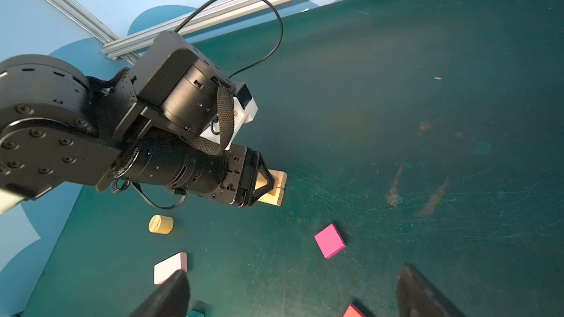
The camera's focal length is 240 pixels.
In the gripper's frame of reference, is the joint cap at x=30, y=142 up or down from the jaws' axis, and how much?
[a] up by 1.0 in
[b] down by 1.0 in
a
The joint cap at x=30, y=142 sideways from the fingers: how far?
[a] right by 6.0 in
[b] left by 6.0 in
b
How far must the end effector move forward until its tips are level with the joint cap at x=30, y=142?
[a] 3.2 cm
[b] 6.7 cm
b
